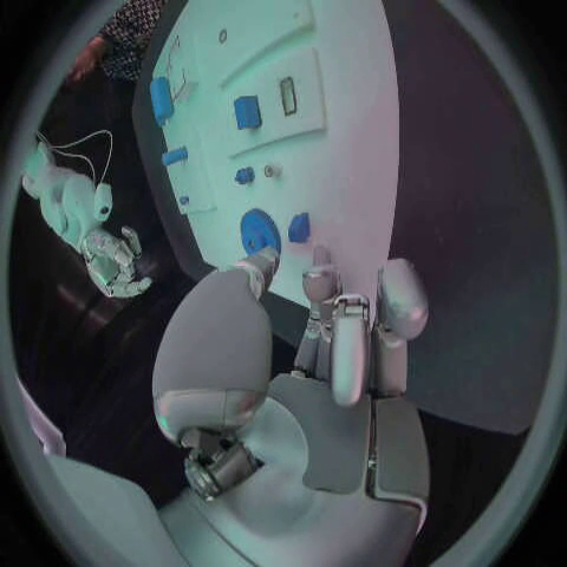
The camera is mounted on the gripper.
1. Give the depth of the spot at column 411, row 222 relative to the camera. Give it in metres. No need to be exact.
Maybe 0.09 m.
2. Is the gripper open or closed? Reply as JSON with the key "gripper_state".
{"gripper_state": "open"}
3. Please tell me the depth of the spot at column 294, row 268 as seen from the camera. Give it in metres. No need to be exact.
Approximately 0.19 m.
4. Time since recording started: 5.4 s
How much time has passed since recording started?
5.4 seconds have passed since recording started.
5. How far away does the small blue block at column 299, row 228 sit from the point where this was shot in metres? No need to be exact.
Approximately 0.14 m.
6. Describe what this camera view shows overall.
A grey robotic hand reaches over a pale table that holds several blue parts and some flat white boards. Another robot hand, with a white cable near it, is at the left over a dark floor. Part of a person in patterned clothing is visible at the top left.
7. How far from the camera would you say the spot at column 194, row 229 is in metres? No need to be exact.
0.32 m, roughly.
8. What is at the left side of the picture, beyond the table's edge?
Another robotic hand and arm
